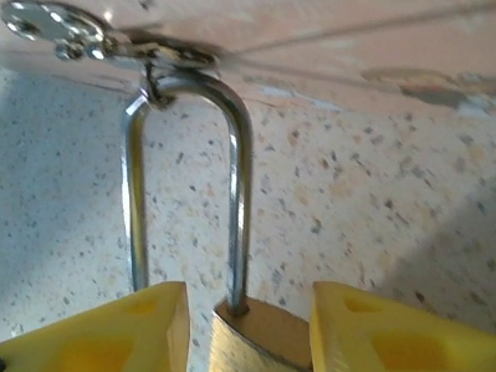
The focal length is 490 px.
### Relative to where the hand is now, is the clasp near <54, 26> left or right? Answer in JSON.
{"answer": "left"}

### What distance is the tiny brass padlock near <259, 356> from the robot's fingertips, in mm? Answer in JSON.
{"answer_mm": 15}

